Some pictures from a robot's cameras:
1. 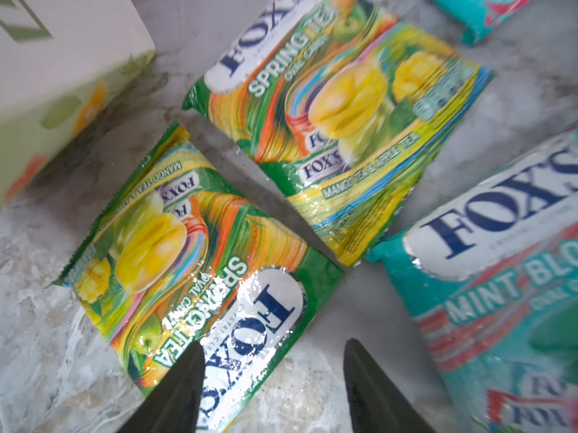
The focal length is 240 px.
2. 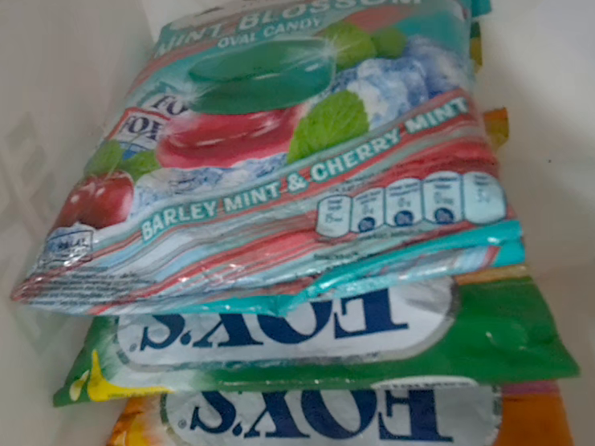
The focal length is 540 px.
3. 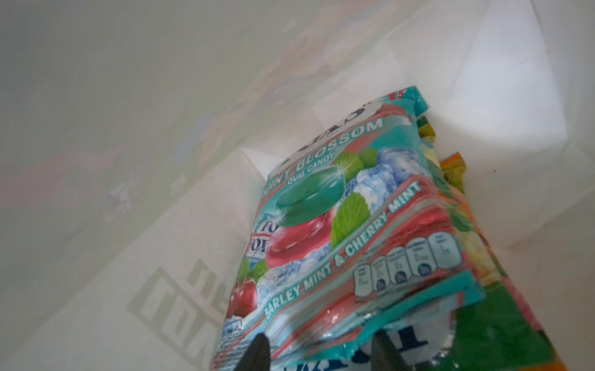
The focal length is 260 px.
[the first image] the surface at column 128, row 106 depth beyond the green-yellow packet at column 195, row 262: 62 millimetres.
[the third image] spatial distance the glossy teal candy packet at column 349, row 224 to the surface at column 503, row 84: 130 millimetres.
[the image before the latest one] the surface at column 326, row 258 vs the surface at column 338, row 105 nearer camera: The surface at column 326, row 258.
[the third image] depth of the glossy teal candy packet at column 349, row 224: 124 millimetres.
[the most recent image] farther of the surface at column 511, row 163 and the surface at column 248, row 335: The surface at column 511, row 163.
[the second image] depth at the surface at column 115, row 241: 153 millimetres.
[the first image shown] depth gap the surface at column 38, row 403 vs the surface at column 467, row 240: 53 millimetres.
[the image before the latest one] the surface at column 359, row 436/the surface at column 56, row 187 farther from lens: The surface at column 56, row 187.
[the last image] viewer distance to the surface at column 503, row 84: 152 millimetres.
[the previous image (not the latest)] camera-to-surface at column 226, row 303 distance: 140 millimetres.
